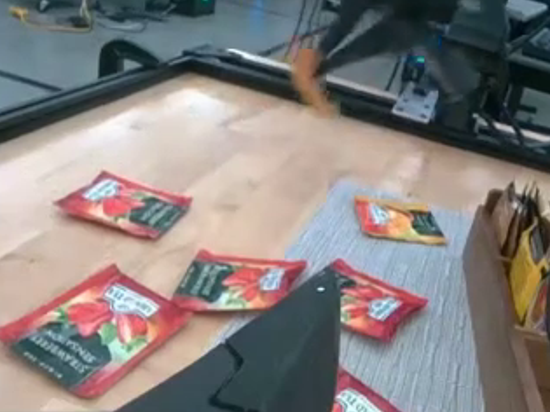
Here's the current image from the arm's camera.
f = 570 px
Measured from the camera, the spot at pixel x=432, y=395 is 30 centimeters away.
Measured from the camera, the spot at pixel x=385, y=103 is 73 centimeters away.
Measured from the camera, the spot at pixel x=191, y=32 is 341 centimeters away.
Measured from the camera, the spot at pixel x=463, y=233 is 47 centimeters away.
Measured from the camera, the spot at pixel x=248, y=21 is 383 centimeters away.
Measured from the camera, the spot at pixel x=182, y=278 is 37 centimeters away.
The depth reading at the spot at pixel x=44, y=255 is 37 centimeters.
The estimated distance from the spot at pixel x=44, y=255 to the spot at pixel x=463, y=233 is 31 centimeters.
